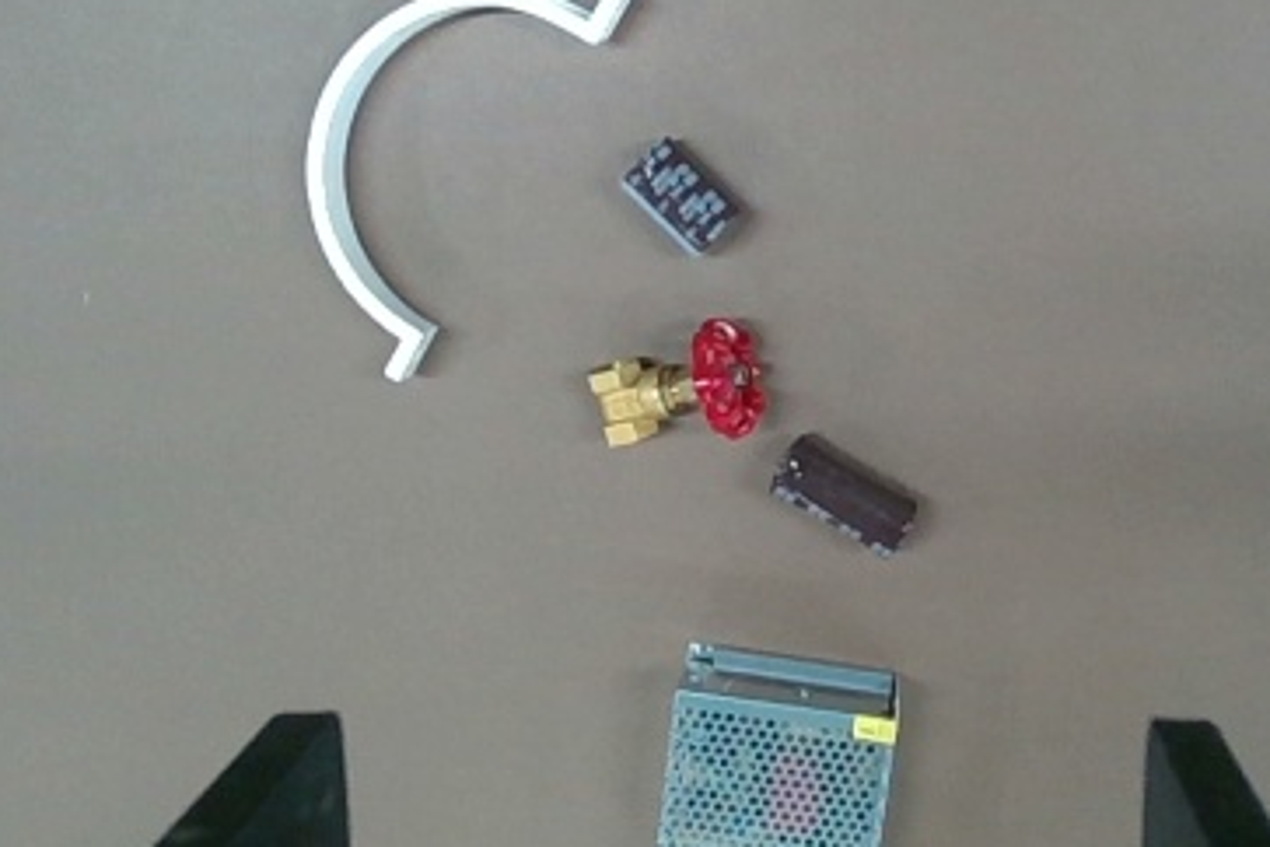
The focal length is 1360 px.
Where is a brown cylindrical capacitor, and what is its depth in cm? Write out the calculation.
Position in the image: (851, 491)
Opposite edges: (781, 457), (912, 531)
Size in the image = √((912 − 781)² + (531 − 457)²) = 150 px
Real size ≈ 6.6 cm
Depth = focal length × real size / size in the image = 1360 × 6.6 / 150 = 59.8 cm
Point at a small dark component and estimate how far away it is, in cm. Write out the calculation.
Position in the image: (683, 194)
Opposite edges: (640, 154), (726, 240)
Size in the image = √((726 − 640)² + (240 − 154)²) = 122 px
Real size ≈ 5.2 cm
Depth = focal length × real size / size in the image = 1360 × 5.2 / 122 = 58.0 cm
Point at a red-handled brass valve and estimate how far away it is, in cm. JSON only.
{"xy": [683, 390], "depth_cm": 59.2}
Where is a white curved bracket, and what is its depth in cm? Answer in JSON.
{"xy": [330, 148], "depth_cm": 58.8}
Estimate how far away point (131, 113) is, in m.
0.607
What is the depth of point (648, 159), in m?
0.579
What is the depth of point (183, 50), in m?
0.603
